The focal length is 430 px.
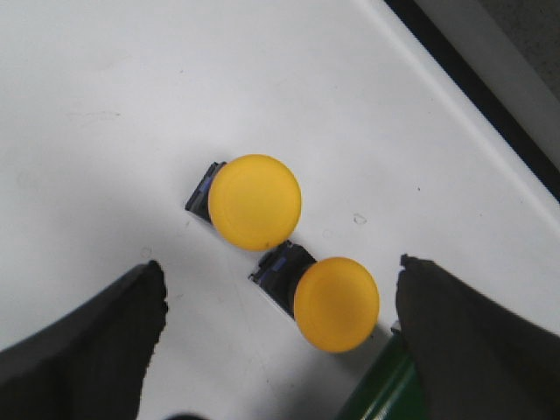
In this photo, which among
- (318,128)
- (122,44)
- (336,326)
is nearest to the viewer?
(336,326)

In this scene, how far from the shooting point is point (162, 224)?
233 millimetres

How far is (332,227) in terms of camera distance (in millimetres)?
264

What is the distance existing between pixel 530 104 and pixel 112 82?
10.25 inches

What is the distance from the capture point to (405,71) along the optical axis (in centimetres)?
28.8

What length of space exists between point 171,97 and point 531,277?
276mm

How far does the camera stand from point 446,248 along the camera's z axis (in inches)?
11.35

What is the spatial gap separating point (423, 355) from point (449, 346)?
0.052 feet

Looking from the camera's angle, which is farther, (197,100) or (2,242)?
(197,100)

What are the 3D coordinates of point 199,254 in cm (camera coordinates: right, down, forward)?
(-4.5, 3.5, 23.8)

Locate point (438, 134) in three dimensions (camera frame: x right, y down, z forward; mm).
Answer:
(107, -38, 292)

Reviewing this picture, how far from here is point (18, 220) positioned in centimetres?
21.2

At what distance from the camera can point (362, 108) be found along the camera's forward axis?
0.276 meters

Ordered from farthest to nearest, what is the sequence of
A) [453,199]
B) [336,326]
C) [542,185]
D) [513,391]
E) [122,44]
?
[542,185]
[453,199]
[122,44]
[336,326]
[513,391]

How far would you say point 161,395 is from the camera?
0.748 ft

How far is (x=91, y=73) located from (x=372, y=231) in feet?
0.609

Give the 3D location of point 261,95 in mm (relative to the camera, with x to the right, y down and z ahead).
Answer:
(-12, -56, 255)

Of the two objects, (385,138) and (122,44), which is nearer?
(122,44)

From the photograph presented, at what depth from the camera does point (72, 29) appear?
0.741 feet

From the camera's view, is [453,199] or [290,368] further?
[453,199]

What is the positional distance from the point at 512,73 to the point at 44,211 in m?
0.286

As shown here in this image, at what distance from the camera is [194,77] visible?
24.4 cm

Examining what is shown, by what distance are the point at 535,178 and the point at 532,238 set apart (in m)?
0.043
